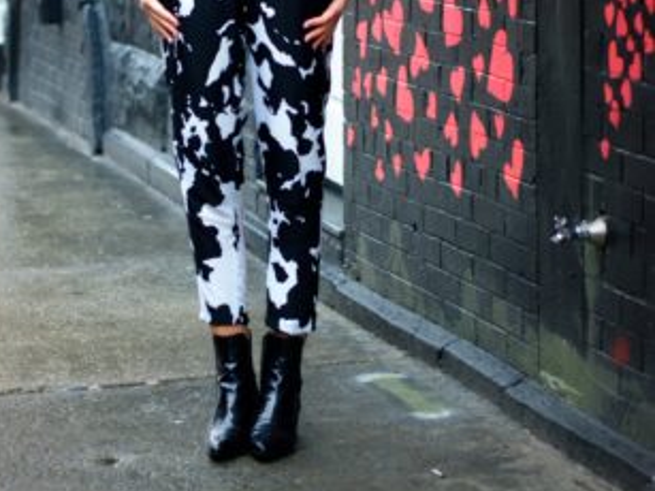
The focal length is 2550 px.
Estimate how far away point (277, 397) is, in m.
4.850
